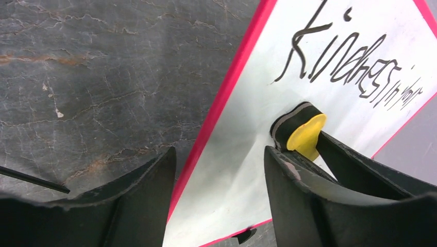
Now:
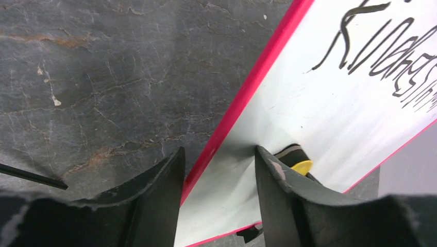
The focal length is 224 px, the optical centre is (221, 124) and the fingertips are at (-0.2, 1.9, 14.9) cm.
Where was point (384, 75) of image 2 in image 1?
[345, 80]
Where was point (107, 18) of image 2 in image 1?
[104, 38]
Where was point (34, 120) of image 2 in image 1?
[40, 130]
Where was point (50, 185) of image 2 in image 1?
[53, 189]
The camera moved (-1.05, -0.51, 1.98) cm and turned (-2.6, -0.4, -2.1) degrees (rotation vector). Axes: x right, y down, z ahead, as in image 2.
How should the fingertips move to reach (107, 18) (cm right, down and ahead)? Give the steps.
Same point in image 1: (104, 38)
Lens distortion: small
Without the rotation = (104, 38) rotated by (2.6, 0.4, 2.1) degrees = (107, 22)
Disparity in y = 22 - 18 = 4 px, too small to triangulate
Depth ~ 19.4 cm
Right of the camera ~ -10.0 cm
Down from the camera ~ -9.3 cm
Offset = (right, down, depth) - fingertips = (-10.0, -9.3, 19.4) - (-0.2, 1.9, 14.9) = (-9.8, -11.2, 4.5) cm
If I closed now, would that point be between the fingertips? no
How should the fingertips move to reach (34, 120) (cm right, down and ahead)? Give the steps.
Same point in image 1: (40, 130)
Lens distortion: small
Without the rotation = (40, 130) rotated by (2.6, 0.4, 2.1) degrees = (43, 113)
Disparity in x = 43 - 34 = 9 px, too small to triangulate
Depth ~ 16.5 cm
Right of the camera ~ -14.0 cm
Down from the camera ~ -0.3 cm
Offset = (right, down, depth) - fingertips = (-14.0, -0.3, 16.5) - (-0.2, 1.9, 14.9) = (-13.8, -2.2, 1.6) cm
If I closed now, would that point be between the fingertips? no
